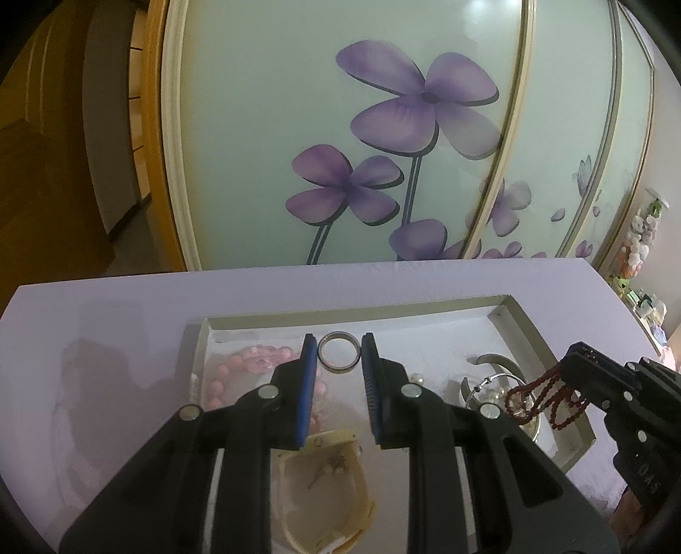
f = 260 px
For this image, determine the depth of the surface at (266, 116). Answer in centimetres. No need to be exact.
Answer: 43
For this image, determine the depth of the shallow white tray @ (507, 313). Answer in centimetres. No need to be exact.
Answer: 24
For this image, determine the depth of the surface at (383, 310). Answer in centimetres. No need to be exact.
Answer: 21
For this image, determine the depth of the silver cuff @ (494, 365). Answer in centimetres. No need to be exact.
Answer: 20
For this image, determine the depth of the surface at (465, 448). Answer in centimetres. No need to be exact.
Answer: 6
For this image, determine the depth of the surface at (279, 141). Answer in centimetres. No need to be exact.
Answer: 47
